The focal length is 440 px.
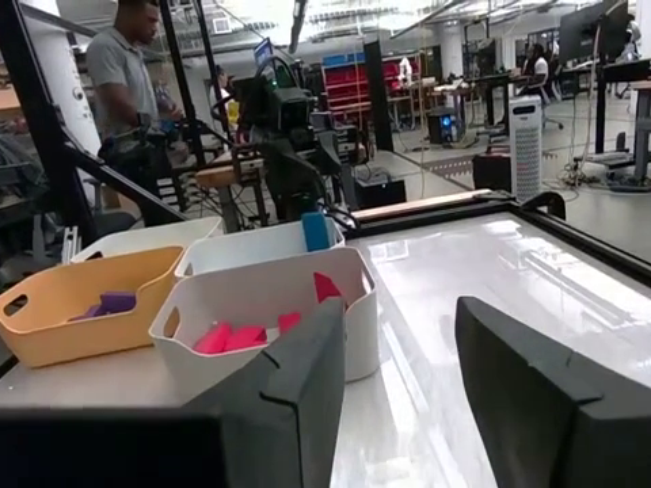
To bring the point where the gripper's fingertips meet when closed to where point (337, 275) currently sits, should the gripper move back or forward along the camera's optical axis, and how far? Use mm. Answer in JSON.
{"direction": "forward", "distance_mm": 370}

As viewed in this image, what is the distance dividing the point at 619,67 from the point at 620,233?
115.6cm

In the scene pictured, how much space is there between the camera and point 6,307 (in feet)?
1.760

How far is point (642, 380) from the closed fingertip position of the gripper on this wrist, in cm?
31.9

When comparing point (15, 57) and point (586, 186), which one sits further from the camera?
point (586, 186)

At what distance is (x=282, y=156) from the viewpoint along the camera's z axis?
0.576 meters

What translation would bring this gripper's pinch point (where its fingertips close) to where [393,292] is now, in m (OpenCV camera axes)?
(0.064, 0.038, 0.416)

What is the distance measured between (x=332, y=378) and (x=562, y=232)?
0.620 m

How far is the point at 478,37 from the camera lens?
373.5cm

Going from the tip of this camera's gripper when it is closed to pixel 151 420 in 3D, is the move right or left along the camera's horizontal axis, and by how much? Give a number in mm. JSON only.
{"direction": "left", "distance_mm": 32}

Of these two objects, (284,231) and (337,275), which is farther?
(284,231)

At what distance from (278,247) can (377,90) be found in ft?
10.796

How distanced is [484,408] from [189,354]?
0.311 m

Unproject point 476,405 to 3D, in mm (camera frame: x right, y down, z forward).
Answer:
(31, 33, 89)

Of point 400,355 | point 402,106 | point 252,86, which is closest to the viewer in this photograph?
point 400,355

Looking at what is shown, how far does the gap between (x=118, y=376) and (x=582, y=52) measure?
3.469 metres

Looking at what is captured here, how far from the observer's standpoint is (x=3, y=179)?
2.744ft

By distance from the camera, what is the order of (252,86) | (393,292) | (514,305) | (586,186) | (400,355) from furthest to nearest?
(586,186) → (252,86) → (393,292) → (514,305) → (400,355)

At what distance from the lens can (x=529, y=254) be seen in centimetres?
56.0

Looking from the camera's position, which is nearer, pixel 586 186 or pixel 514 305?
pixel 514 305

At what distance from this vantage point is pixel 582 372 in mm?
65

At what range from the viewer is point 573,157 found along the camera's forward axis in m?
3.454

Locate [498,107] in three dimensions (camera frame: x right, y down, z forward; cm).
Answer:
(155.1, -122.0, 389.3)

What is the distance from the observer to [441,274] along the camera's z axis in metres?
0.544

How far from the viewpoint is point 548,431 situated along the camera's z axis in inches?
2.40

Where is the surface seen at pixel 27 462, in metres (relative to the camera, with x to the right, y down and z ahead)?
(-0.025, 0.019, 0.040)

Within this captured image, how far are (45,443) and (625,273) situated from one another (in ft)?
1.846
